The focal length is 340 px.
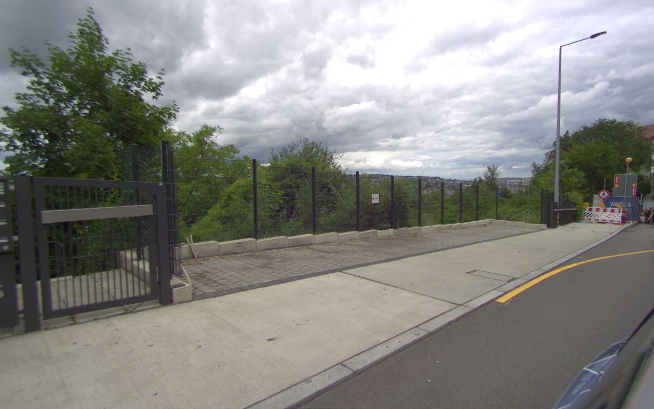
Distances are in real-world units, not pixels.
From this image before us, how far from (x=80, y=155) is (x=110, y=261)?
2.67m

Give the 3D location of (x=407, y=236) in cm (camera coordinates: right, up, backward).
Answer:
(305, -124, -1213)

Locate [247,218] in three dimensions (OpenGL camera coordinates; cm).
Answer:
(-224, -51, -1000)

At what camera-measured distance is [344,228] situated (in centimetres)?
1121

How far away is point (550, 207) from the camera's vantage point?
18.6 meters

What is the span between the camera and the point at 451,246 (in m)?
9.85

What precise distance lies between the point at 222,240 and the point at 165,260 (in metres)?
1.46

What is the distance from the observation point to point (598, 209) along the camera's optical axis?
23280 millimetres

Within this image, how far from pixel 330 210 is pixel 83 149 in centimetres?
869

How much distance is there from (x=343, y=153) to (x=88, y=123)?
16.5 meters

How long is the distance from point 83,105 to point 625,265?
46.2ft

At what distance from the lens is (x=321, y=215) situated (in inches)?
499

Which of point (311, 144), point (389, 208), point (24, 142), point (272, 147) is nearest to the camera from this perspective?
point (24, 142)

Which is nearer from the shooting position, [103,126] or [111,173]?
[111,173]

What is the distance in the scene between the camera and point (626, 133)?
45.3 meters

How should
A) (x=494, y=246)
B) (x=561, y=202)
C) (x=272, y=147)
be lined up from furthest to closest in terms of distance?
(x=561, y=202) > (x=272, y=147) > (x=494, y=246)

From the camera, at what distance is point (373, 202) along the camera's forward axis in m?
13.2

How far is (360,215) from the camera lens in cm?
1274

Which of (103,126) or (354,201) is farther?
(354,201)

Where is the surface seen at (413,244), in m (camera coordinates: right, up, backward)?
(2.75, -1.27, -10.26)

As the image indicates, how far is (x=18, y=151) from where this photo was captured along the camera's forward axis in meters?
8.03

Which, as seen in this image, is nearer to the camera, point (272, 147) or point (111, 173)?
point (111, 173)

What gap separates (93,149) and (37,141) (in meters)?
1.77
